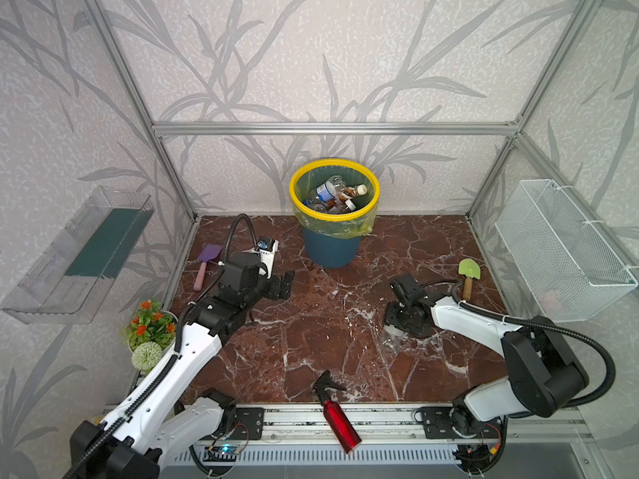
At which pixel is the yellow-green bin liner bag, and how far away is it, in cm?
(338, 207), 99.2 cm
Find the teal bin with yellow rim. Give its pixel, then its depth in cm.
(334, 210), 99.8 cm
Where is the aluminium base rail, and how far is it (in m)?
(262, 424), 0.747 m
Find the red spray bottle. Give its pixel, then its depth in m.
(324, 384), 0.801 m
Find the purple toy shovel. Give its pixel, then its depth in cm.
(208, 252), 109.3 cm
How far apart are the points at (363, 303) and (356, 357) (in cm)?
18.3
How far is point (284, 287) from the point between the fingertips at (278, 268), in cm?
9.6
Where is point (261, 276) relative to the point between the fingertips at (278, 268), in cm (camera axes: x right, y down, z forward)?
-2.1, 0.7, -11.2
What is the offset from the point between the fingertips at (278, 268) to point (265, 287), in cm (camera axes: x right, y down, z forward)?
-1.1, 3.2, -11.8
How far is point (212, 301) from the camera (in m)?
0.546
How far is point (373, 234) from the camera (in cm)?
117.4
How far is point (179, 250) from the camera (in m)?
1.187
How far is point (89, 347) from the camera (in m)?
0.734
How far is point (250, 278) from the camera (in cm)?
57.5
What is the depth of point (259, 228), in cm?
120.7
